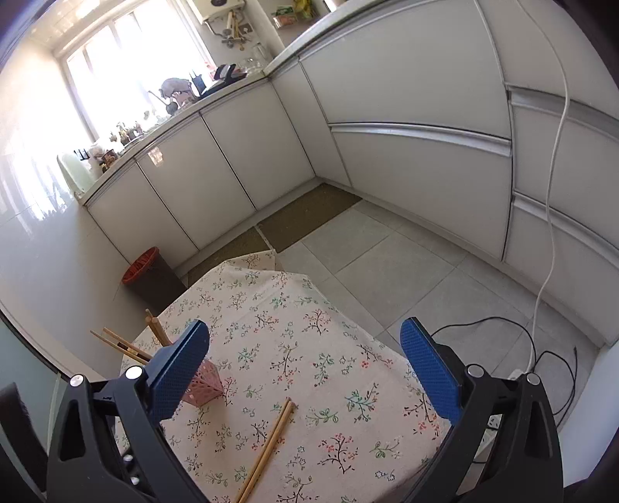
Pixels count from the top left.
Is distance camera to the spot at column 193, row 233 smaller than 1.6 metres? Yes
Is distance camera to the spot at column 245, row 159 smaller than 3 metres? Yes
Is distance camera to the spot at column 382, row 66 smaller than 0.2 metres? No
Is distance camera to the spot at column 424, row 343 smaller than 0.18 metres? Yes
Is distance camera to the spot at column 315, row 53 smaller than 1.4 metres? Yes
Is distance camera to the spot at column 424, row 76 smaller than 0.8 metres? Yes
